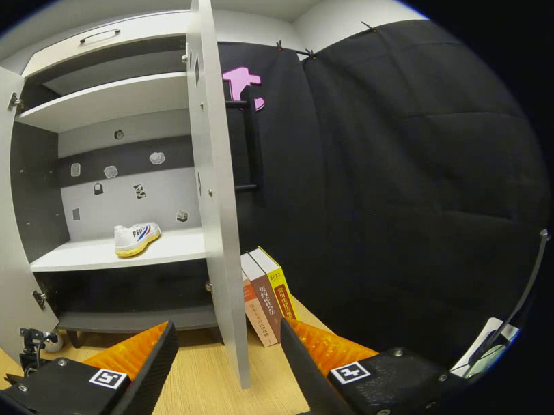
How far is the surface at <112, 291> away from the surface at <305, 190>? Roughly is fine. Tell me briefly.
Approximately 923 millimeters.
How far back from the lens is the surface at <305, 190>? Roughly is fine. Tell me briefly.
1011 millimeters from the camera.
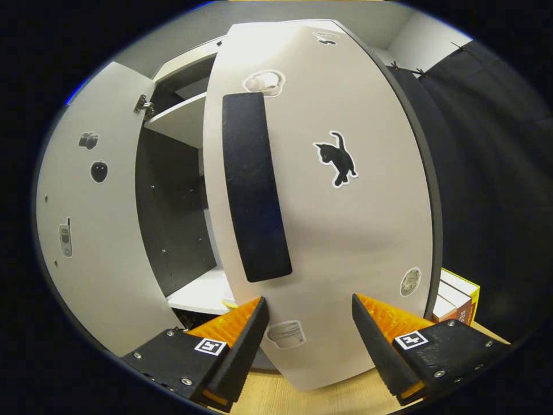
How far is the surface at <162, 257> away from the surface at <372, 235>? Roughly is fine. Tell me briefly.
Approximately 427 millimeters.
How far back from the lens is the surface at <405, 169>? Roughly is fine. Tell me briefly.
165 millimeters from the camera.
